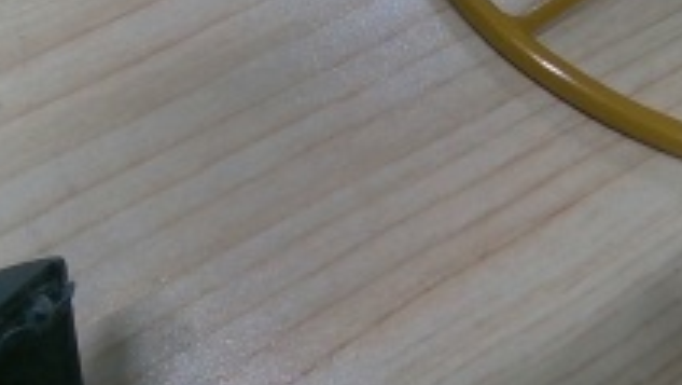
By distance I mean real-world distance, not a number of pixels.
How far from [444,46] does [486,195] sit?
0.04m

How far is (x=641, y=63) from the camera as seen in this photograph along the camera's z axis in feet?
0.53

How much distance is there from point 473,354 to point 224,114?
0.07 m

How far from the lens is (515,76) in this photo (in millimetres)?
160

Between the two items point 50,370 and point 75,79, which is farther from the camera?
point 75,79

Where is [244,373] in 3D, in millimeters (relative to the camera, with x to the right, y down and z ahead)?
(-18, 34, 129)

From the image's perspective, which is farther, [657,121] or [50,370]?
[657,121]

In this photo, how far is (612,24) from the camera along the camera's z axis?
0.17m

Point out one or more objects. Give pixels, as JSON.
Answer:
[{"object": "yellow wire ring", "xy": [635, 121]}]

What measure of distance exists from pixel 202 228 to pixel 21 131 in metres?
0.05

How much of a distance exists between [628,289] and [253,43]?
0.10m

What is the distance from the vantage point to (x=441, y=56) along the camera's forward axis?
163mm

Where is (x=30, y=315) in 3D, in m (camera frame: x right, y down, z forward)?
(-0.037, 0.015, 0.083)

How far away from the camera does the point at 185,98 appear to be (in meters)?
0.16

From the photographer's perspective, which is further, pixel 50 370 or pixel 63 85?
pixel 63 85

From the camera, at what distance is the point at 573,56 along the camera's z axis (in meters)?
0.16

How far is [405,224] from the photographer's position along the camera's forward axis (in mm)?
143

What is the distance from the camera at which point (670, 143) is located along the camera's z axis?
0.15m
